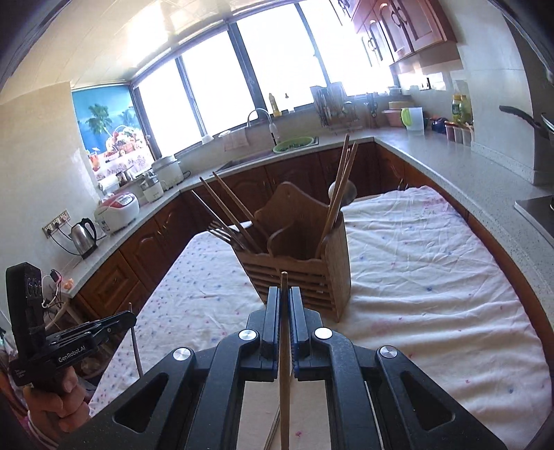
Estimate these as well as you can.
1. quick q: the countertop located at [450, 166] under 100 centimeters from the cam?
Yep.
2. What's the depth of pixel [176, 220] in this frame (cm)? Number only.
142
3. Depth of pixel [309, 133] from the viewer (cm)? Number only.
160
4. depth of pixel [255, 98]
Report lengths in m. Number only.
1.66
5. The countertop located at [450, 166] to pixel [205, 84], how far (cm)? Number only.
217
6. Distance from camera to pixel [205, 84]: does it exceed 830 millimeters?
Yep.
